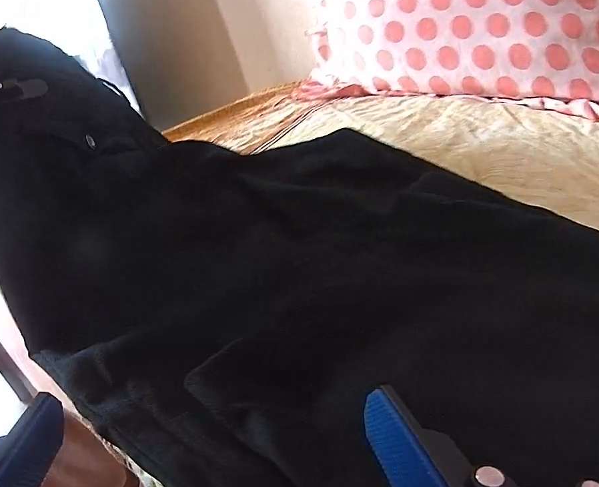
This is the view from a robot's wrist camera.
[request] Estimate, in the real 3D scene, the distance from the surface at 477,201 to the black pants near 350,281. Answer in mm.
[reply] ~97 millimeters
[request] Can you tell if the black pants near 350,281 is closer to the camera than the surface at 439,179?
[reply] yep
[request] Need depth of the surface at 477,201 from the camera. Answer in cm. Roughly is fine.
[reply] ~23 centimeters
